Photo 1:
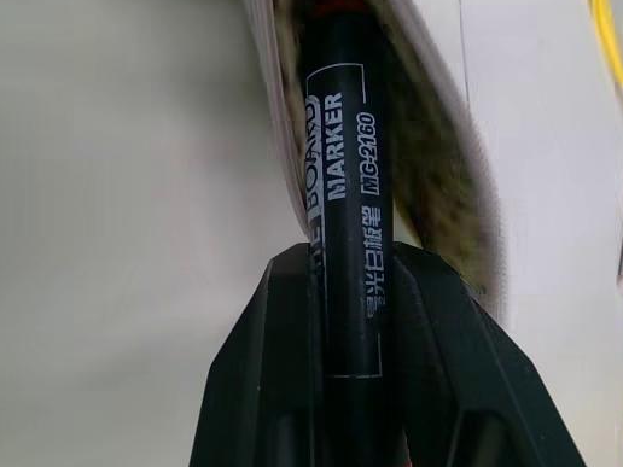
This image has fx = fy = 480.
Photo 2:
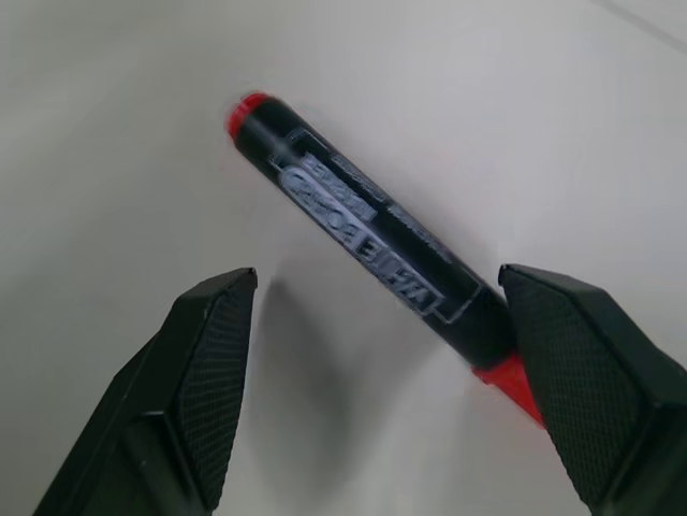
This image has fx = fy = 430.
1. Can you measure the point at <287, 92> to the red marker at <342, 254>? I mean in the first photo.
38 millimeters
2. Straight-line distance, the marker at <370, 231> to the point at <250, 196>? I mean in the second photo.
40 millimeters
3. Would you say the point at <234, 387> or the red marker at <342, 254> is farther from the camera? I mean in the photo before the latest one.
the red marker at <342, 254>
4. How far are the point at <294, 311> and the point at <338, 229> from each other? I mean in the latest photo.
26 millimeters
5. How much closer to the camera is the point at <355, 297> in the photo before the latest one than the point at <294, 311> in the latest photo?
33 millimeters
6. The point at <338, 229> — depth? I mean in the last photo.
114 millimeters
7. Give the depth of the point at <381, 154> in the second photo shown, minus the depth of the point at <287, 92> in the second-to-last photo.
37 millimeters
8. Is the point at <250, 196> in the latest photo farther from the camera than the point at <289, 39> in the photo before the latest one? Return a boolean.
true
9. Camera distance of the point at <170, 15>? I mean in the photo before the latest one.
148 millimeters
